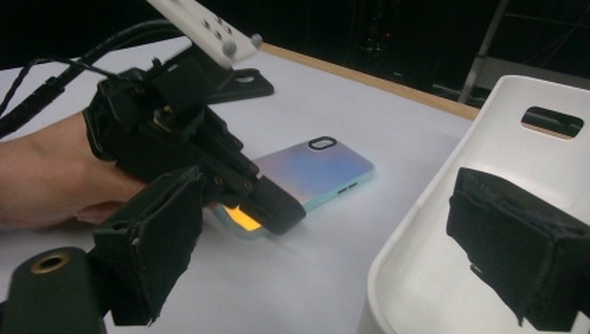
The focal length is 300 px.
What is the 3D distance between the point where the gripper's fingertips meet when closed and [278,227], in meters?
0.101

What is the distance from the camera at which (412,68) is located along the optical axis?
6.090ft

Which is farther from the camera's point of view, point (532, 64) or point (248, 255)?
point (532, 64)

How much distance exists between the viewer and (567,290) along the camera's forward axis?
2.49 inches

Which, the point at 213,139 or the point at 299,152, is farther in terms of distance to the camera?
the point at 299,152

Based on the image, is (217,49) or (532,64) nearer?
(217,49)

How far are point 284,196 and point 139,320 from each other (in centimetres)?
14.4

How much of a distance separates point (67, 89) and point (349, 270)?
428 mm

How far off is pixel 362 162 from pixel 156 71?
19.7cm

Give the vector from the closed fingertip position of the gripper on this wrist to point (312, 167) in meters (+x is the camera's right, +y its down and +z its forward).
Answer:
(0.008, -0.005, 0.169)

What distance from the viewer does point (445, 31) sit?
58.84 inches

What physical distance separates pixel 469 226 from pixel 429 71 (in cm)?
181.0

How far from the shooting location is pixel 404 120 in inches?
15.10

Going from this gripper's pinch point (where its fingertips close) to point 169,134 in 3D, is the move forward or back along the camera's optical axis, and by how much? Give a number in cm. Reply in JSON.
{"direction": "forward", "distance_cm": 5.4}

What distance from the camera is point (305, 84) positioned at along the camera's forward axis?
1.502 feet

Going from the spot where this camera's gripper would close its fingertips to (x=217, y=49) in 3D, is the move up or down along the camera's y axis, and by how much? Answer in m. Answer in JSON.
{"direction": "up", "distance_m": 0.062}

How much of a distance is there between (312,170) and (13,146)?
0.209 m

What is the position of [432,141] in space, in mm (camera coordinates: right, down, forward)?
(158, -29, 347)

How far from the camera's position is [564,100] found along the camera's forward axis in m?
0.243

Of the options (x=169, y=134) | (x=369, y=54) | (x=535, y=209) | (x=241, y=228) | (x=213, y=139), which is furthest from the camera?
(x=369, y=54)

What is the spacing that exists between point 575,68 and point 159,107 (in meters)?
1.887

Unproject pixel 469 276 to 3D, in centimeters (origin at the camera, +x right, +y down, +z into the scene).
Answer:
(11.9, 7.5, 20.4)

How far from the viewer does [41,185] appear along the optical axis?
0.573 ft

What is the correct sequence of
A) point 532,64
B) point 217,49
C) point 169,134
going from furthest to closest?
point 532,64 → point 169,134 → point 217,49

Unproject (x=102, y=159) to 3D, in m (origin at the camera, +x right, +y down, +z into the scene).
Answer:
(-0.105, -0.004, 0.165)

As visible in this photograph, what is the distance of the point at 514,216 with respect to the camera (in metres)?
0.070

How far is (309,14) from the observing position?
1.462 meters
